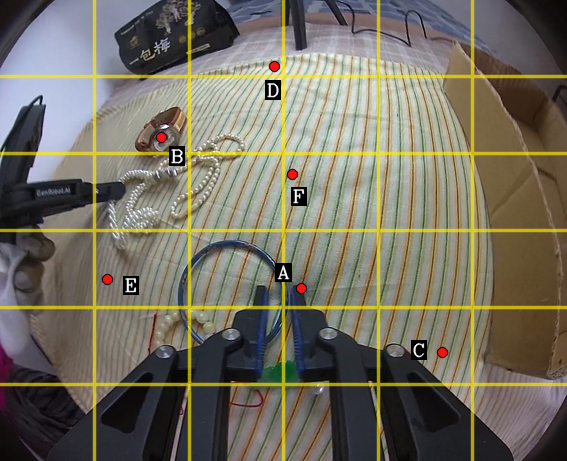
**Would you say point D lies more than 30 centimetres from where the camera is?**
Nope.

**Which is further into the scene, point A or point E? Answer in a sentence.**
From the camera's viewpoint, the farther of point A and point E is point E.

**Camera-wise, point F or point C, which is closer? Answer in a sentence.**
Comparing point F with point C, the nearer to the camera is point C.

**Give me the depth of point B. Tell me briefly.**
The depth of point B is 17.1 centimetres.

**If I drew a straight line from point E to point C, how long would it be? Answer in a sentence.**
Between point E and point C, the distance is 26.7 centimetres.

